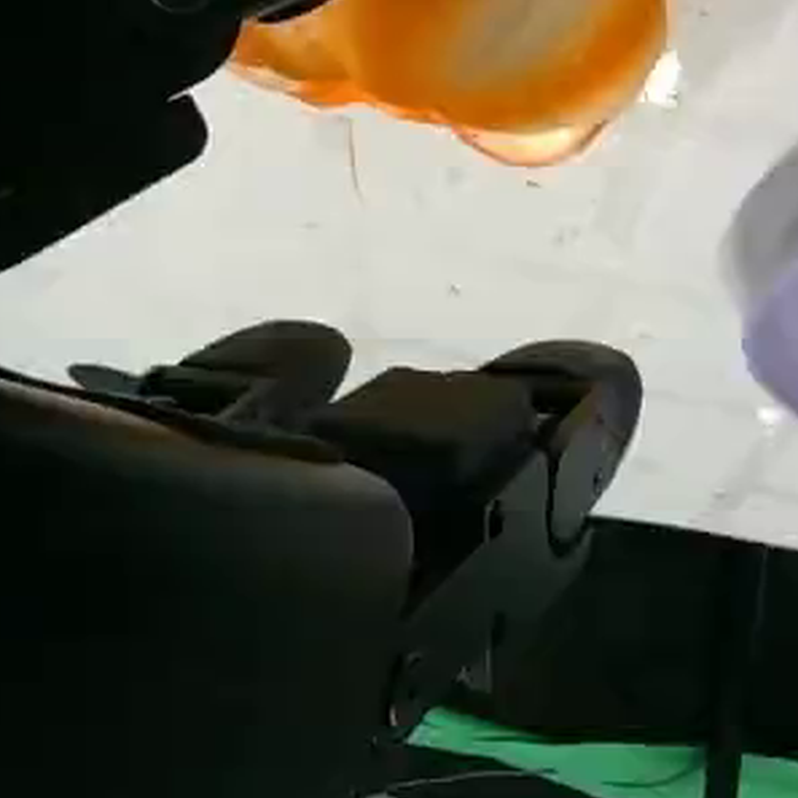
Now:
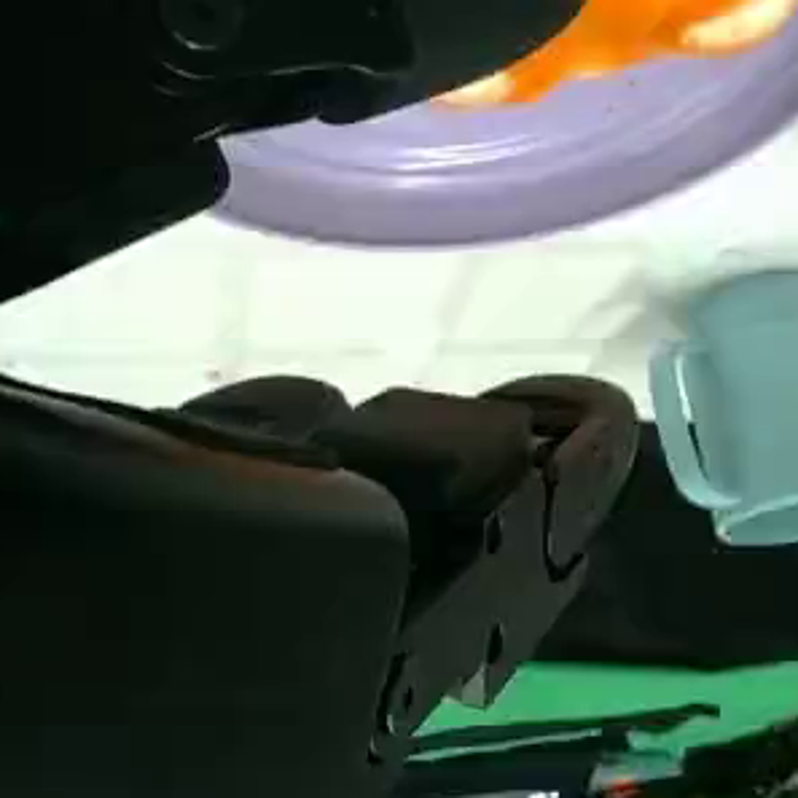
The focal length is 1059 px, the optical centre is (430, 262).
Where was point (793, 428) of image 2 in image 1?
out of view
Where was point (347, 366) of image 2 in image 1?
out of view
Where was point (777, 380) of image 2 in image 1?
out of view
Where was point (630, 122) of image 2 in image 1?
out of view
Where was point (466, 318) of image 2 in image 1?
out of view
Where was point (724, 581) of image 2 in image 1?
out of view
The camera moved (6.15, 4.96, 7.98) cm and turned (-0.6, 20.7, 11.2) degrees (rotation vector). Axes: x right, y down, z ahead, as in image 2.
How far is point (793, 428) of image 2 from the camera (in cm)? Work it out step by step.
In image 1: out of view, so can't triangulate
Depth by eye ≈ 41.2 cm
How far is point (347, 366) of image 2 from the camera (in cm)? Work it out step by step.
In image 1: out of view, so can't triangulate
Depth by eye ≈ 46.7 cm
